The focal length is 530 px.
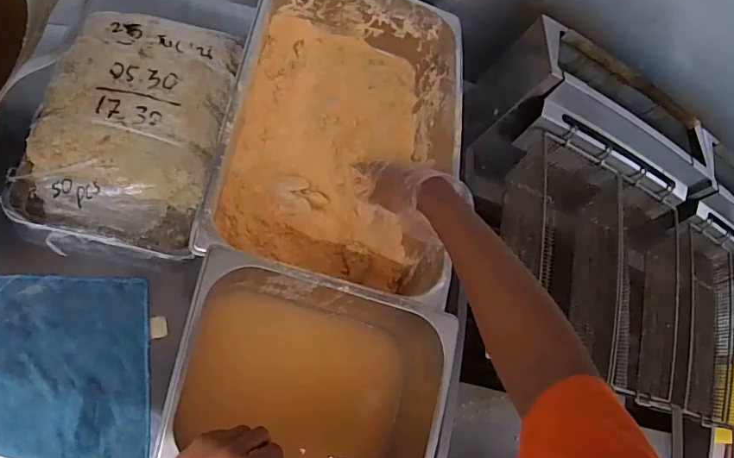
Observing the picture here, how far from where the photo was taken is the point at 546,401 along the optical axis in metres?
0.391

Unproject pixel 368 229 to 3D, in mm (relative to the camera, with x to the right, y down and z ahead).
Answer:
(3, 0, 805)

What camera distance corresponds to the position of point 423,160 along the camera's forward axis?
0.850 meters

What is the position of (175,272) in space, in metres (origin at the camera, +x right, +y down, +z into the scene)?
(-0.275, 0.059, 0.726)

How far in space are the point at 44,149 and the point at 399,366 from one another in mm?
568

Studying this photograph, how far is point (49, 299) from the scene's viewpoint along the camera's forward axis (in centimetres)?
62.3

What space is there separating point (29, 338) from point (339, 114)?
1.948 feet

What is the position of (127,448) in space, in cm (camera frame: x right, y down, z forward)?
(-30.5, 28.1, 59.1)

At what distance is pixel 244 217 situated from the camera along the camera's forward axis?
0.738 metres

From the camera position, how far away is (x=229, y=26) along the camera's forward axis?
3.054 ft

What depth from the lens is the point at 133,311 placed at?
65.6cm

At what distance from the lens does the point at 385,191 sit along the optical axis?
2.205 feet

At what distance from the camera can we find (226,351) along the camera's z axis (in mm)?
663

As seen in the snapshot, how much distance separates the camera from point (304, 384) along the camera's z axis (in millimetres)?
662
